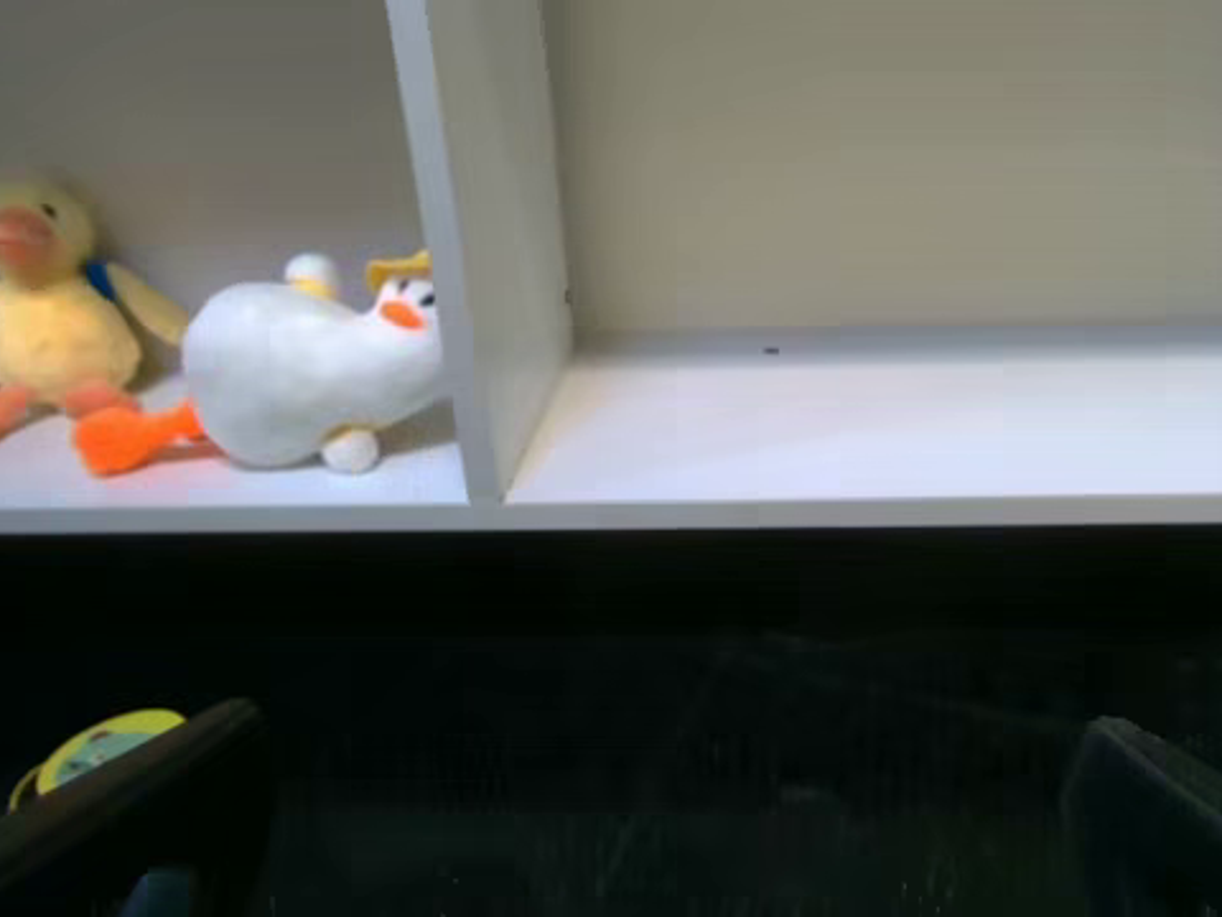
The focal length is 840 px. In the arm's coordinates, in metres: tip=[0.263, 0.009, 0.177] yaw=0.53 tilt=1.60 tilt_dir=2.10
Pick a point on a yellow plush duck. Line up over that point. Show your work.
Yellow plush duck: at (31, 304)
Where the gripper would land: below the image
Error right in the image: about -0.316 m
Error up in the image: about 0.307 m
Image right, in the arm's axes = (cos(yaw), sin(yaw)) = (cos(0.53), sin(0.53)) = (0.863, 0.506)
Image up, in the arm's axes = (-sin(yaw), cos(yaw)) = (-0.506, 0.863)
Move = error right * image right + error up * image up = -0.316 * (0.863, 0.506) + 0.307 * (-0.506, 0.863) = (-0.428, 0.105) m
Target = tip + move = (0.263, 0.009) + (-0.428, 0.105) = (-0.165, 0.114) m
Distance to move = sqrt((-0.428)^2 + 0.105^2) = 0.441 m
Lined up to begin with (within 0.02 m)? 0.441 >= 0.02, so no
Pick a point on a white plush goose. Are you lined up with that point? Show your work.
White plush goose: at (309, 370)
Where the gripper would land: below the image
Error right in the image: about -0.148 m
Error up in the image: about 0.225 m
Image right, in the arm's axes = (cos(yaw), sin(yaw)) = (cos(0.53), sin(0.53)) = (0.863, 0.506)
Image up, in the arm's axes = (-sin(yaw), cos(yaw)) = (-0.506, 0.863)
Move = error right * image right + error up * image up = -0.148 * (0.863, 0.506) + 0.225 * (-0.506, 0.863) = (-0.242, 0.119) m
Target = tip + move = (0.263, 0.009) + (-0.242, 0.119) = (0.021, 0.128) m
Distance to move = sqrt((-0.242)^2 + 0.119^2) = 0.270 m
Lined up (within 0.02 m)? 0.270 >= 0.02, so no
